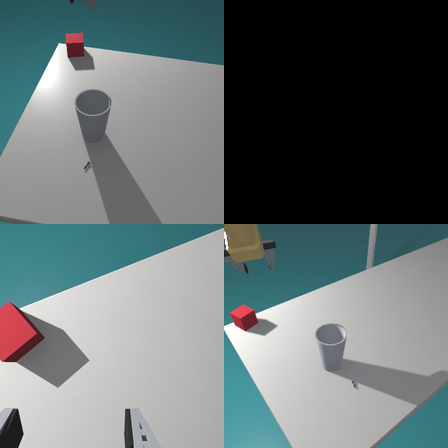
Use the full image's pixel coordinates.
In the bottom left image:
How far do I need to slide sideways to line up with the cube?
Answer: 9.1 centimeters left
